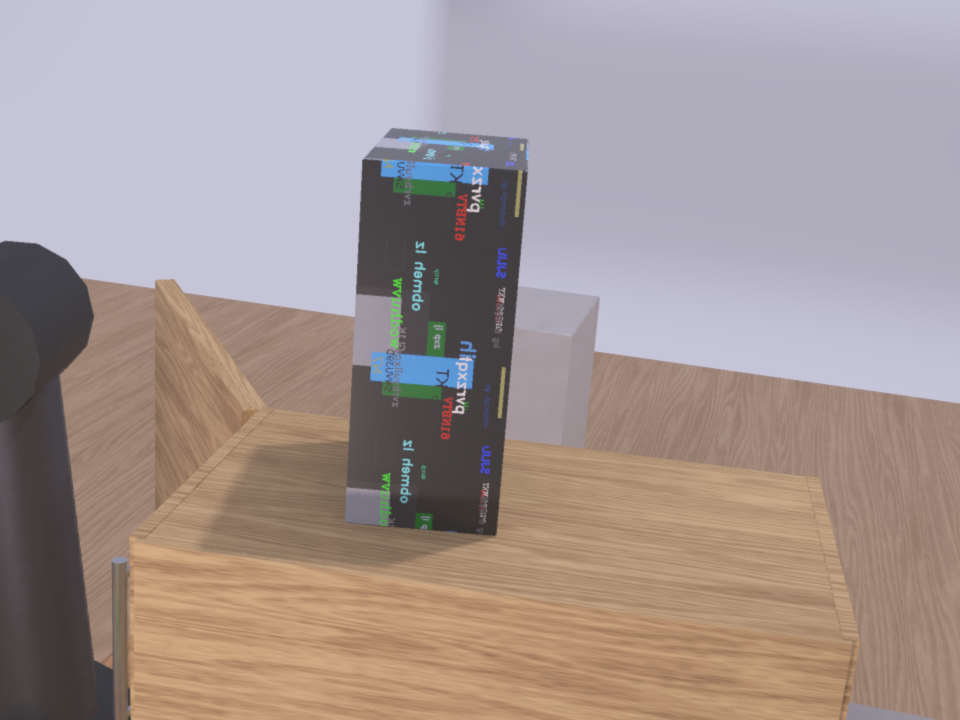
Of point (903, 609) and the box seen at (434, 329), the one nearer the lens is the box seen at (434, 329).
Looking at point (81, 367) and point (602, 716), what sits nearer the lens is point (602, 716).
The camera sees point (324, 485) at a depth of 57.4 cm.
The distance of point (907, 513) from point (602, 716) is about 336.7 cm.
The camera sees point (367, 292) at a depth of 50.7 cm.
